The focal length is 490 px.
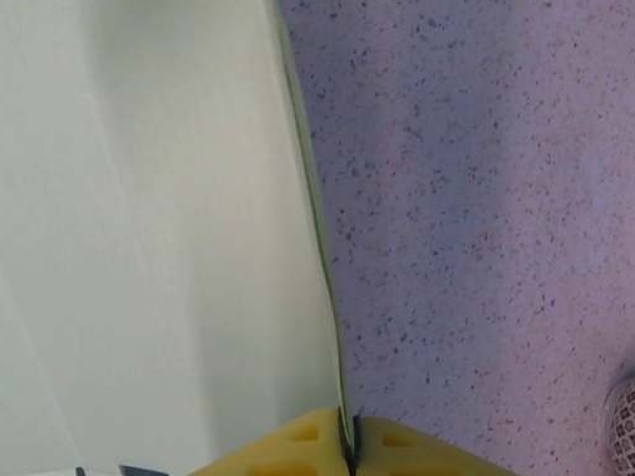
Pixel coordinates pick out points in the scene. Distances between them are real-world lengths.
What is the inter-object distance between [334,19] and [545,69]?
0.438 feet

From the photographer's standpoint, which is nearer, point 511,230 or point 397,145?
point 397,145

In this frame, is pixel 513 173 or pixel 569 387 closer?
pixel 513 173

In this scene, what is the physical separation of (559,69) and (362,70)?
0.431 ft

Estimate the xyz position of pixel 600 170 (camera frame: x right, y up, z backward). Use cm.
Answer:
(17.6, 4.2, -29.6)

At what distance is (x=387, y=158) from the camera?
22.9 centimetres

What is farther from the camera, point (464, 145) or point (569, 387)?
point (569, 387)

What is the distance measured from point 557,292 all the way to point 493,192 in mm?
80

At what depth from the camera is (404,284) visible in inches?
9.40

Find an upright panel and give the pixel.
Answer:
(122,222)

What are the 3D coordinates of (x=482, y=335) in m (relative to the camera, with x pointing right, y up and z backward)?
(0.090, -0.053, -0.264)

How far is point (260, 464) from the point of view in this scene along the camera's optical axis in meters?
0.073

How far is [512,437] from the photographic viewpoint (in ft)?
0.918

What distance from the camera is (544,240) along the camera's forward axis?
0.279m

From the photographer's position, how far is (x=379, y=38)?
0.223 metres

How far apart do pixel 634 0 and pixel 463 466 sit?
1.134ft

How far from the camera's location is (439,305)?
24.9 cm

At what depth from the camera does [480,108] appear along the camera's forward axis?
25.1 centimetres
